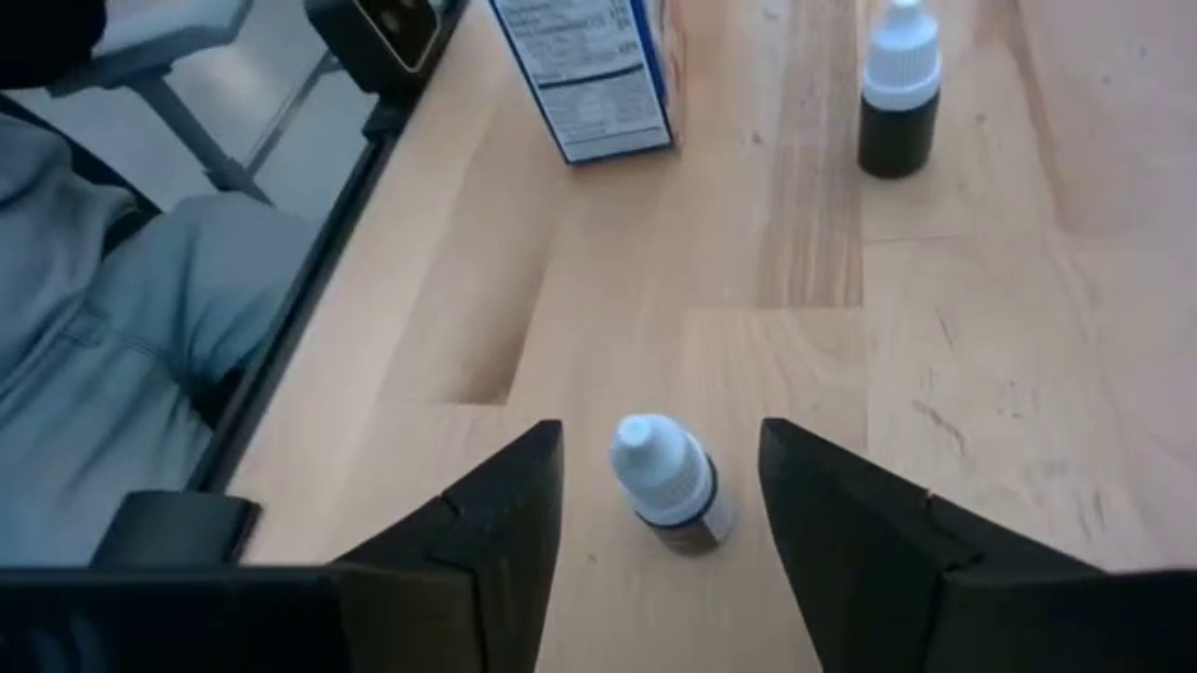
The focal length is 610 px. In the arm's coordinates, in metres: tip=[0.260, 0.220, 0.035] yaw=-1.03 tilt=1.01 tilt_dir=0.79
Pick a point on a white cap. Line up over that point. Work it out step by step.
White cap: pixel (668, 490)
Going straight down, the gripper lands at: (660, 444)
Offset right in the image ~ -0.001 m
Offset up in the image ~ -0.007 m
Image right, in the arm's axes = (cos(yaw), sin(yaw)) = (cos(-1.03), sin(-1.03)) = (0.515, -0.857)
Image up, in the arm's axes = (-sin(yaw), cos(yaw)) = (0.857, 0.515)
Move = offset right * image right + offset up * image up = -0.001 * (0.515, -0.857) + (-0.007) * (0.857, 0.515) = (-0.007, -0.003) m
Target = tip + move = (0.260, 0.220) + (-0.007, -0.003) = (0.253, 0.217) m
Length of the move = sqrt((-0.007)**2 + (-0.003)**2) = 0.008 m
Lined up to begin with (within 0.02 m)? 0.008 < 0.02, so yes
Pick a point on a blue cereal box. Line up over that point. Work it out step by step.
Blue cereal box: pixel (582, 70)
Going straight down, the gripper lands at: (660, 444)
Offset right in the image ~ -0.016 m
Offset up in the image ~ 0.121 m
Image right, in the arm's axes = (cos(yaw), sin(yaw)) = (cos(-1.03), sin(-1.03)) = (0.515, -0.857)
Image up, in the arm's axes = (-sin(yaw), cos(yaw)) = (0.857, 0.515)
Move = offset right * image right + offset up * image up = -0.016 * (0.515, -0.857) + 0.121 * (0.857, 0.515) = (0.095, 0.076) m
Target = tip + move = (0.260, 0.220) + (0.095, 0.076) = (0.355, 0.296) m
Length of the move = sqrt(0.095**2 + 0.076**2) = 0.122 m
Lined up to begin with (within 0.02 m)? 0.122 >= 0.02, so no
